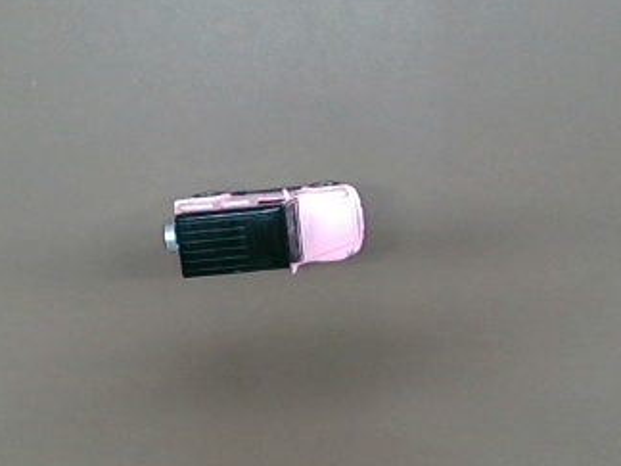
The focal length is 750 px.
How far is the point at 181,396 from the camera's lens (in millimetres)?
550

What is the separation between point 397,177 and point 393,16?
0.109 metres

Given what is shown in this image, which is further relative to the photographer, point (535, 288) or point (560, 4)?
point (535, 288)

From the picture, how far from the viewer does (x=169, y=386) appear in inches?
21.59

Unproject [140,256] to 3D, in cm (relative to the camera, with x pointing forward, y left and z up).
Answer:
(53.0, 12.1, -1.7)

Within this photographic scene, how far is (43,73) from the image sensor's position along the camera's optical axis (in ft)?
1.658

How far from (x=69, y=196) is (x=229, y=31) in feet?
0.524

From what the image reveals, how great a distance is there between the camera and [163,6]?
19.62 inches

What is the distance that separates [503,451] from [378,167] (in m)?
0.236

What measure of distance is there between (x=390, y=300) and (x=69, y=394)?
24.7cm

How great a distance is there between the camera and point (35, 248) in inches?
20.78

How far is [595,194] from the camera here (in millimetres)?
525

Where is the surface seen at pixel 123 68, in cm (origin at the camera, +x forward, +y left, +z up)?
(50.6, 12.7, 11.2)

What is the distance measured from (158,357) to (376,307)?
0.164 m

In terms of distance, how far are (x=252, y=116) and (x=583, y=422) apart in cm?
33.5

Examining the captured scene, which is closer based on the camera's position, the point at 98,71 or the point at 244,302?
the point at 98,71

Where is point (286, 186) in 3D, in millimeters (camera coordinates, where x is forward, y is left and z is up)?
(522, 17, 32)

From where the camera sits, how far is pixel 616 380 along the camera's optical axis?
551 millimetres

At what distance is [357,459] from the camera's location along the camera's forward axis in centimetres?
56.0

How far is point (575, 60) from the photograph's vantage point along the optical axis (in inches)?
19.98

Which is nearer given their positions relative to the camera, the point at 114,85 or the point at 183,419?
the point at 114,85
